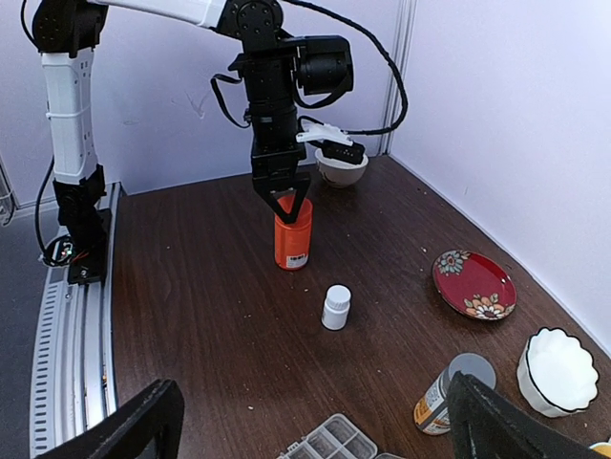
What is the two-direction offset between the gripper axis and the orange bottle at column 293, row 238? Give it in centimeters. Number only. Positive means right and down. (-2.7, 11.4)
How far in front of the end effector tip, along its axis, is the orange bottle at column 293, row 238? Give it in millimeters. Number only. 356
